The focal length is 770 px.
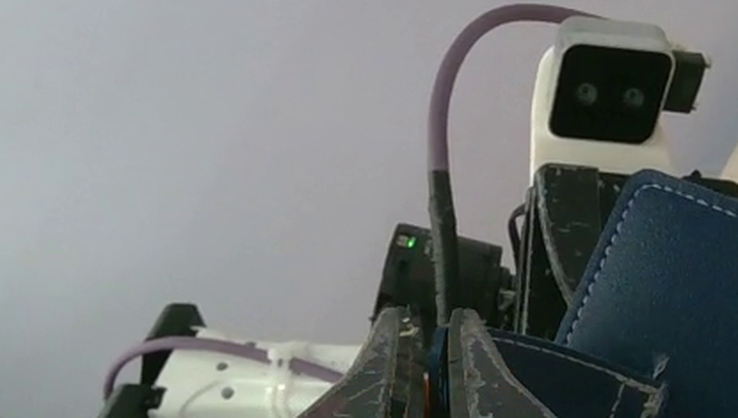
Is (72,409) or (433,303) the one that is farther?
(72,409)

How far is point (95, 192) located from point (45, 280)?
10.1cm

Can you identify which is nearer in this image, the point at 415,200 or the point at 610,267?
the point at 610,267

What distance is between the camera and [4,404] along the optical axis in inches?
32.20

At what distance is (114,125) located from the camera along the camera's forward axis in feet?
2.58

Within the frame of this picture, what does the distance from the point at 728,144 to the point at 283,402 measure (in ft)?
2.09

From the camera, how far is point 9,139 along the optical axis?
0.78 meters

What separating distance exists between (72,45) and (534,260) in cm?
63.8

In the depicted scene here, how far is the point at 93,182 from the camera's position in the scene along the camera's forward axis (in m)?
0.79

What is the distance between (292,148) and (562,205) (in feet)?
1.85

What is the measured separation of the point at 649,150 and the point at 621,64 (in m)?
0.04

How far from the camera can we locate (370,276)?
0.82m

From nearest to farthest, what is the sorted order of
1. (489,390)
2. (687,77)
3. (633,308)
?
(489,390) → (633,308) → (687,77)

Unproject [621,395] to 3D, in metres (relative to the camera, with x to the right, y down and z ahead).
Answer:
(0.054, 0.040, 0.158)

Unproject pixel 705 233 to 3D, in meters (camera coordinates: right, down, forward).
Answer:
(0.072, 0.005, 0.157)

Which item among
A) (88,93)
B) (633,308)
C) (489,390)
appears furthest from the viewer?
(88,93)

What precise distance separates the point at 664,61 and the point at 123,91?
2.038 ft

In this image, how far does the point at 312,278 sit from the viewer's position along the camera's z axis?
2.686ft

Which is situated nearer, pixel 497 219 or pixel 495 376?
pixel 495 376

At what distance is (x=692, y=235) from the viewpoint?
0.16m

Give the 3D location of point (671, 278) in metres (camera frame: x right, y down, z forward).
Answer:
(0.065, 0.015, 0.159)

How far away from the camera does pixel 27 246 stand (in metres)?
0.80

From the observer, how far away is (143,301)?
2.663ft
